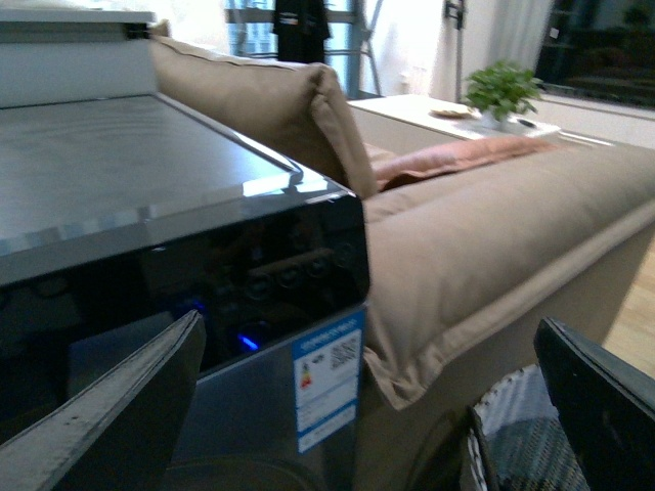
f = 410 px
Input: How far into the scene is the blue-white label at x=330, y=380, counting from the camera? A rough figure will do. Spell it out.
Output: fourteen inches
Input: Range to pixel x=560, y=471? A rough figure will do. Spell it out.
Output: thirty-two inches
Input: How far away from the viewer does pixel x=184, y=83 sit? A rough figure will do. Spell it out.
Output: thirty-six inches
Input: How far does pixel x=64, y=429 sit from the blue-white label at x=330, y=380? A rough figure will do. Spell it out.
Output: twelve inches
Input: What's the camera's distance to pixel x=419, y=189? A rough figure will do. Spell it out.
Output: twenty-eight inches
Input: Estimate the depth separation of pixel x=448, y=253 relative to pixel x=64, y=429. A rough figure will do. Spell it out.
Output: eighteen inches
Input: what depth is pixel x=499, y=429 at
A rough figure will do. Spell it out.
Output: thirty inches
